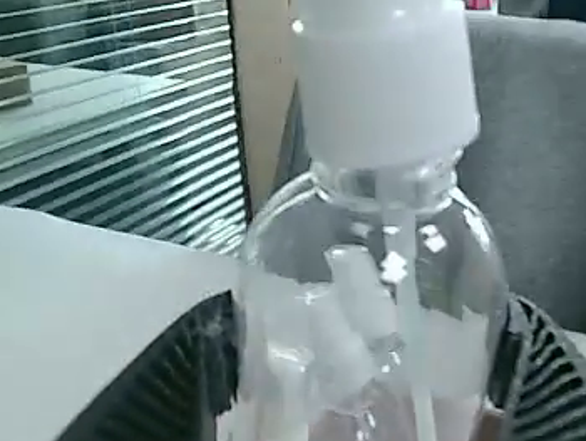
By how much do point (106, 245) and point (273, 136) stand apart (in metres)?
0.511

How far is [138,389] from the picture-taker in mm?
104

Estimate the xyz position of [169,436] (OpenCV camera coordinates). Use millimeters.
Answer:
(-15, 27, 97)

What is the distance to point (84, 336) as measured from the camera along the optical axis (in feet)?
1.723

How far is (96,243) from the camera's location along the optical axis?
2.156 feet

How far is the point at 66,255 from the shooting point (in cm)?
64.0

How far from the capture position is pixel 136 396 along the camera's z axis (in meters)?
0.103

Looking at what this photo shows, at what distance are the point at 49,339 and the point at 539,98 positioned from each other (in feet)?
1.170

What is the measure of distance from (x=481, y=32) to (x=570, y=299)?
0.187 meters

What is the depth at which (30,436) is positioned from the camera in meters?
0.436

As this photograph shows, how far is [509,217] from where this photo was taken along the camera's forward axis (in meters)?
0.490

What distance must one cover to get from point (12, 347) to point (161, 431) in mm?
456

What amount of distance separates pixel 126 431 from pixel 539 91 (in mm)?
418

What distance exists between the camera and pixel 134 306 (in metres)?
0.557

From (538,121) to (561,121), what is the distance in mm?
15

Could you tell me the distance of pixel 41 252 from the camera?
646mm

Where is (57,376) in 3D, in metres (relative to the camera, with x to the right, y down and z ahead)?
(-0.143, 0.095, 0.486)

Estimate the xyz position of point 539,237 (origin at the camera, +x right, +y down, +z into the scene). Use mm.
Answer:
(163, 11, 485)
